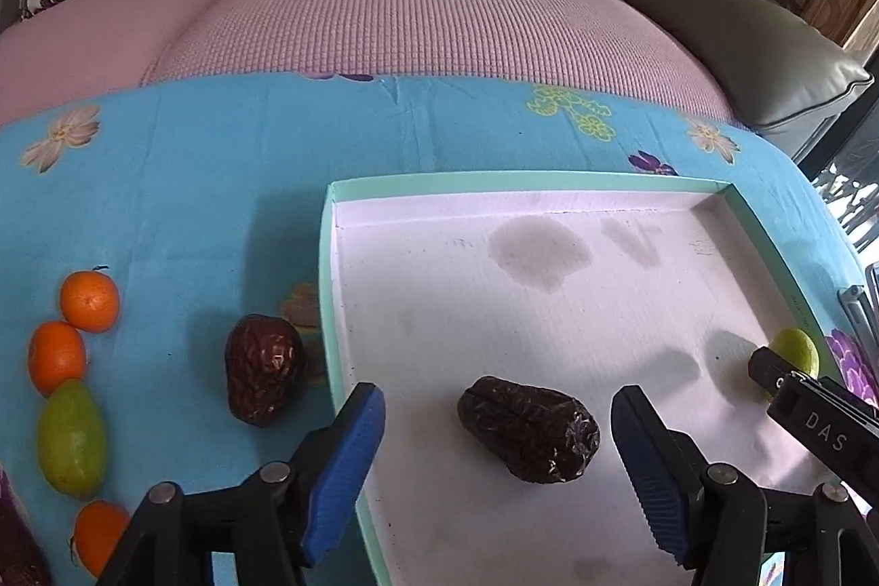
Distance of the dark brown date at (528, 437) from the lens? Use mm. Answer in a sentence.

Measured from the camera, the dark brown date at (528, 437) is 141 mm away.

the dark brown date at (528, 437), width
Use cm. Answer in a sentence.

Edge to edge, the dark brown date at (528, 437) spans 3.5 cm.

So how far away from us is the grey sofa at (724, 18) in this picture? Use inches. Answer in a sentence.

The distance between the lens and the grey sofa at (724, 18) is 19.5 in.

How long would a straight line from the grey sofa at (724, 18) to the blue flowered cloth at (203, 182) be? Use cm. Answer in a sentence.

Measured point to point, the grey sofa at (724, 18) and the blue flowered cloth at (203, 182) are 71.5 cm apart.

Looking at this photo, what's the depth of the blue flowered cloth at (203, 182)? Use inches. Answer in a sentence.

Relative to the camera, the blue flowered cloth at (203, 182) sits at a depth of 7.8 in.

